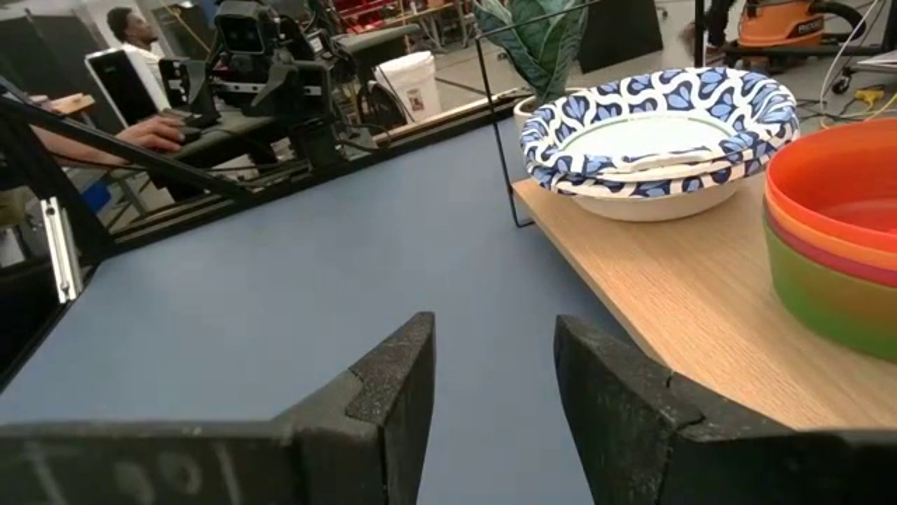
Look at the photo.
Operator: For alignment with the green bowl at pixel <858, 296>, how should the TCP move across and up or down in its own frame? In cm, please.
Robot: right: 14.7, then down: 2.0
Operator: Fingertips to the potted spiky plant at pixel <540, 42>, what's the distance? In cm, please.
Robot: 45.0
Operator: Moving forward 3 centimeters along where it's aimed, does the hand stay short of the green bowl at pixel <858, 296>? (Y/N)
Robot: Y.
